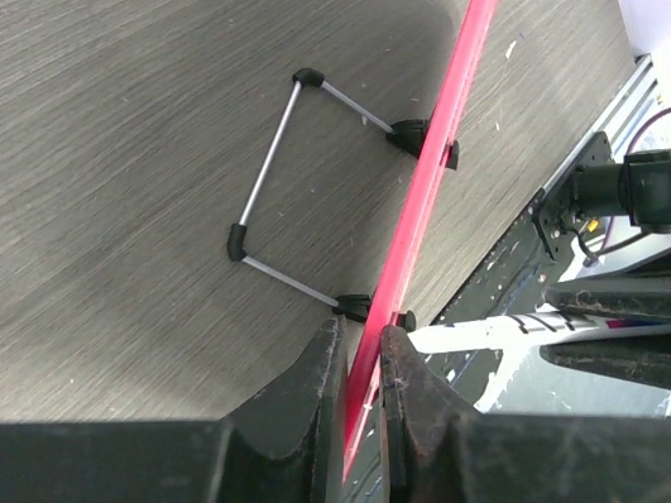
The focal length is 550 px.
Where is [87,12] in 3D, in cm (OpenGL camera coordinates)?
(-14.4, 14.0, -32.9)

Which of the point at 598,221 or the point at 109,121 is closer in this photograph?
the point at 109,121

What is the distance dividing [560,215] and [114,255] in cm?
50.1

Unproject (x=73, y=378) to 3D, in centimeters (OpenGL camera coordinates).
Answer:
(-15.2, -7.4, -32.4)

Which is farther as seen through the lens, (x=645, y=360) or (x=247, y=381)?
(x=247, y=381)

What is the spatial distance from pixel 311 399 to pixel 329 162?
0.359m

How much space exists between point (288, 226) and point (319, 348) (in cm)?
29.8

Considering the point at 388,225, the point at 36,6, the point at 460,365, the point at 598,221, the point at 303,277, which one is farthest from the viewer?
the point at 598,221

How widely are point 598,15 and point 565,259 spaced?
0.334m

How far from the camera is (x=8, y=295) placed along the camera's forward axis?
30.5 centimetres

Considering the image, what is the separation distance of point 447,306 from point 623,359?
373 mm

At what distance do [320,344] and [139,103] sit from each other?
278mm

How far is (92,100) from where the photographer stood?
0.331 meters

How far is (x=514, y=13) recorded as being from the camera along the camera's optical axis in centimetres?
59.0

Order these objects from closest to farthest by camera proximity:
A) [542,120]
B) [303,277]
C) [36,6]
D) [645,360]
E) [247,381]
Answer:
[645,360]
[36,6]
[247,381]
[303,277]
[542,120]

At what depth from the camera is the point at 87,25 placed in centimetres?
32.9

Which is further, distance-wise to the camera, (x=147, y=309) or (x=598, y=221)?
(x=598, y=221)

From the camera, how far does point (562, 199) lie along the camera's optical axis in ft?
2.089

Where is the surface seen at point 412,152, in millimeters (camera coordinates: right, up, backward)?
(69, 87, -482)

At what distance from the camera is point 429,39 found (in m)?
0.506

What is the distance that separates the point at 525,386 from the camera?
602 millimetres

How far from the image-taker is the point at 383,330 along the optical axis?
0.138 metres

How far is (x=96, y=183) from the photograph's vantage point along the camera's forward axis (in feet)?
1.089
